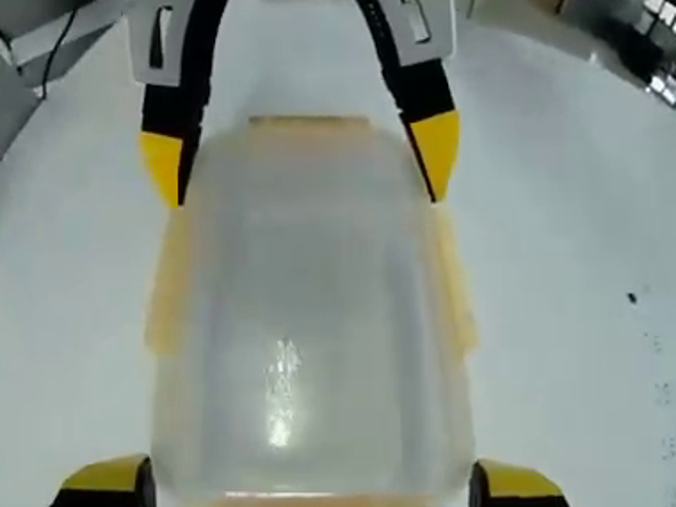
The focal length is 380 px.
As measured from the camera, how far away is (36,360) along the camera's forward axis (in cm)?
17.0

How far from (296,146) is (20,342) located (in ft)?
0.724

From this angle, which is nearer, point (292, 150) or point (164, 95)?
point (164, 95)

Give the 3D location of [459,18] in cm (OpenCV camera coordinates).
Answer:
(20.6, -39.2, 51.3)

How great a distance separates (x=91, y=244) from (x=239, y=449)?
0.567 ft

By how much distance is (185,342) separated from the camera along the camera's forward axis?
0.555ft

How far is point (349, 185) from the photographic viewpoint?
0.224 meters

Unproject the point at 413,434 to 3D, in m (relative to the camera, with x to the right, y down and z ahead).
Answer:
(0.035, 0.080, 0.152)

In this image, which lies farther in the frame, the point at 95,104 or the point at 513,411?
the point at 95,104

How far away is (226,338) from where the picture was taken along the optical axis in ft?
0.564

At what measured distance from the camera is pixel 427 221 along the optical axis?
0.217m

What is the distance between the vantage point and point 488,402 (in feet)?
0.621

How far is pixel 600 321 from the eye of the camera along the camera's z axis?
0.229 meters

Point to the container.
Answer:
(301,347)

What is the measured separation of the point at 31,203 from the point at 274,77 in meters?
0.250

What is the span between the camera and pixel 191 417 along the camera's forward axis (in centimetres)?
14.9

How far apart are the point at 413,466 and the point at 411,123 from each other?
0.144 metres

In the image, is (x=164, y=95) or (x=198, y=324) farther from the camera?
(x=198, y=324)
